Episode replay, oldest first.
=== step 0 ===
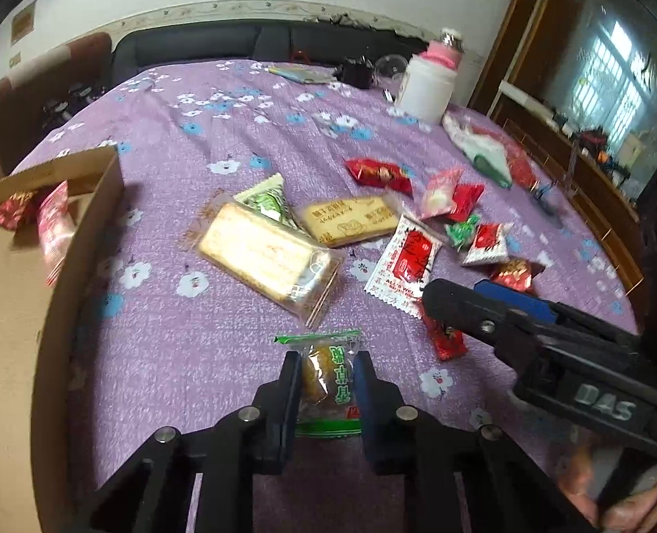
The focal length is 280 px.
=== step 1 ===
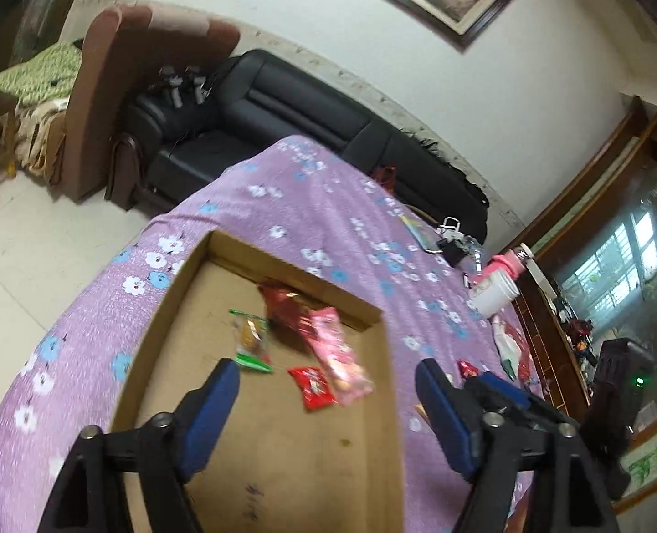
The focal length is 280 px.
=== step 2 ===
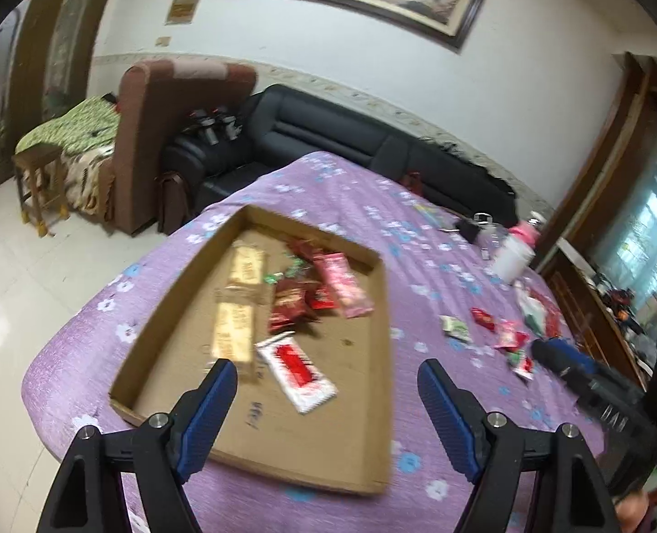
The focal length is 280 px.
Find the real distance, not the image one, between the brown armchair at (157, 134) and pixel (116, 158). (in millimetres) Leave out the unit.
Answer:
246
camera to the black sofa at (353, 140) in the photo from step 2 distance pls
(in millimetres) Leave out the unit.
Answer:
1525
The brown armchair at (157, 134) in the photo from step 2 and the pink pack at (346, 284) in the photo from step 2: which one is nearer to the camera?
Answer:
pink pack
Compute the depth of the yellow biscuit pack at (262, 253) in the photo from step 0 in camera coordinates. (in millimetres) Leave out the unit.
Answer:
149
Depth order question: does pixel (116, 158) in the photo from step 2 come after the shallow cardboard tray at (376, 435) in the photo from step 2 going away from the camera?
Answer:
yes
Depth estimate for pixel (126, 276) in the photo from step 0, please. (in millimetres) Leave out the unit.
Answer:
140
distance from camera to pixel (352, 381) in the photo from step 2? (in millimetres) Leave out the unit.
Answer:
261
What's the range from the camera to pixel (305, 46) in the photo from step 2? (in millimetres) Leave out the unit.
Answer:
1446
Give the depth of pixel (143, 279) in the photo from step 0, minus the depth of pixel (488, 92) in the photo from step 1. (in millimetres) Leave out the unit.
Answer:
-1174
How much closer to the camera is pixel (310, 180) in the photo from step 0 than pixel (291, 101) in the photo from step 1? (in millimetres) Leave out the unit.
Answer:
1086
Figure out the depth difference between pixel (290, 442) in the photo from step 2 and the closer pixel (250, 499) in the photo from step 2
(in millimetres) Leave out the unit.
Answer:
50
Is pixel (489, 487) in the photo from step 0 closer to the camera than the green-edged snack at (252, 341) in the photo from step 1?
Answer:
yes
